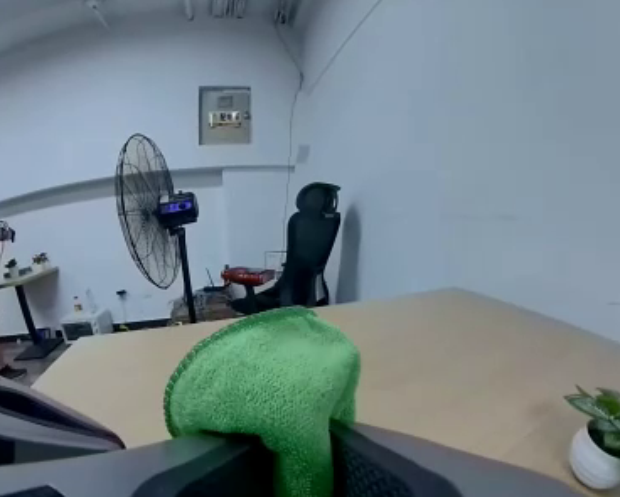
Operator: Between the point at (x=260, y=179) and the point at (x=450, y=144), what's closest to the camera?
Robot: the point at (x=450, y=144)
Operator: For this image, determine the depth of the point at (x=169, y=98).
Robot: 1.975 m
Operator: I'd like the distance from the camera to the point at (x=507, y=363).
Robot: 0.300 m
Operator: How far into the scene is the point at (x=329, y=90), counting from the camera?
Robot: 1.751 m
